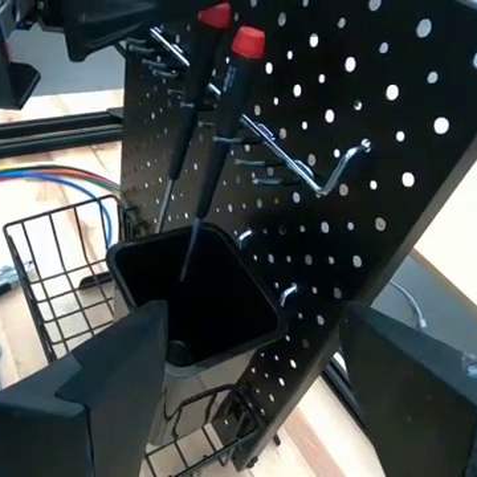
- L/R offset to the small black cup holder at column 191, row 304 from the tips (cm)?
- 2.8 centimetres left
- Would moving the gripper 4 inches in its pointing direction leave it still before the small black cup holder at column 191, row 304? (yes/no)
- Yes
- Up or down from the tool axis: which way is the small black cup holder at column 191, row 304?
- Down
